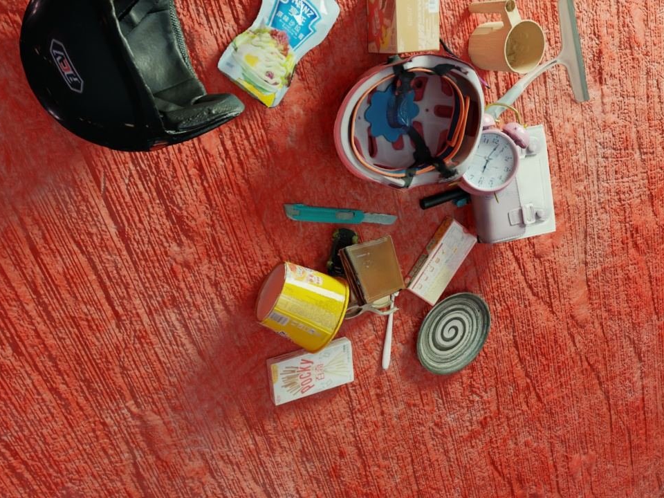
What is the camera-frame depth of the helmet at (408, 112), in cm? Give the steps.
Edges: (335, 121), (484, 121)
Physical span across the view ~ 23.6 cm
Span in pixels = 484 - 335 = 149 px
Focal length ~ 630 px
Depth = focal length * physical span / span in pixels = 630 * 23.6 / 149 = 99.8 cm
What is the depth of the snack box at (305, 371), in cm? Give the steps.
Edges: (270, 383), (352, 358)
Physical span across the view ~ 15.4 cm
Span in pixels = sqrt((352 - 270)**2 + (383 - 358)**2) = 86 px
Depth = focal length * physical span / span in pixels = 630 * 15.4 / 86 = 112.8 cm
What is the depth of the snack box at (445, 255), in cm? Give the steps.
Edges: (463, 225), (416, 295)
Physical span across the view ~ 15.7 cm
Span in pixels = sqrt((463 - 416)**2 + (295 - 225)**2) = 84 px
Depth = focal length * physical span / span in pixels = 630 * 15.7 / 84 = 117.8 cm
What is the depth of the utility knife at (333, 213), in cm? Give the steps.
Edges: (284, 211), (395, 220)
Physical span across the view ~ 18.9 cm
Span in pixels = sqrt((395 - 284)**2 + (220 - 211)**2) = 111 px
Depth = focal length * physical span / span in pixels = 630 * 18.9 / 111 = 107.3 cm
